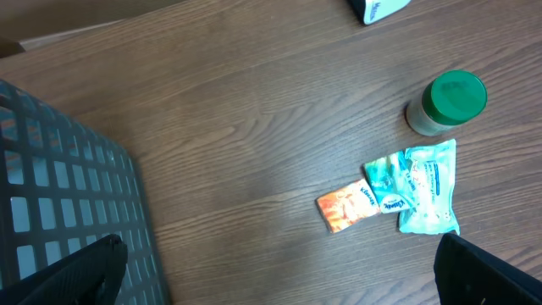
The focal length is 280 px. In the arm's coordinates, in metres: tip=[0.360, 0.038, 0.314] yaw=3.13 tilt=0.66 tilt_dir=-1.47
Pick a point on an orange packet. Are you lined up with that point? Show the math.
Orange packet: at (349, 204)
Spot straight below the gripper: (289, 218)
Offset right in the picture ≈ 0.082 m
Offset up in the picture ≈ 0.020 m
Picture right, in the arm's axes = (cos(yaw), sin(yaw)) = (cos(3.13), sin(3.13)) = (-1.000, 0.012)
Picture up, in the arm's axes = (-sin(yaw), cos(yaw)) = (-0.012, -1.000)
Move = offset right · picture right + offset up · picture up = 0.082 · (-1.000, 0.012) + 0.020 · (-0.012, -1.000) = (-0.082, -0.019) m
Target = tip + move = (0.360, 0.038) + (-0.082, -0.019) = (0.278, 0.019) m
Distance to move = √((-0.082)² + (-0.019)²) = 0.084 m
Lined up (within 0.02 m)? 0.084 ≥ 0.02, so no
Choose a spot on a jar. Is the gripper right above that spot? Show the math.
Jar: at (450, 102)
Spot straight below the gripper: (289, 218)
Offset right in the picture ≈ 0.198 m
Offset up in the picture ≈ 0.141 m
Picture right, in the arm's axes = (cos(yaw), sin(yaw)) = (cos(3.13), sin(3.13)) = (-1.000, 0.012)
Picture up, in the arm's axes = (-sin(yaw), cos(yaw)) = (-0.012, -1.000)
Move = offset right · picture right + offset up · picture up = 0.198 · (-1.000, 0.012) + 0.141 · (-0.012, -1.000) = (-0.200, -0.139) m
Target = tip + move = (0.360, 0.038) + (-0.200, -0.139) = (0.160, -0.101) m
Distance to move = √((-0.200)² + (-0.139)²) = 0.244 m
Lined up (within 0.02 m)? 0.244 ≥ 0.02, so no
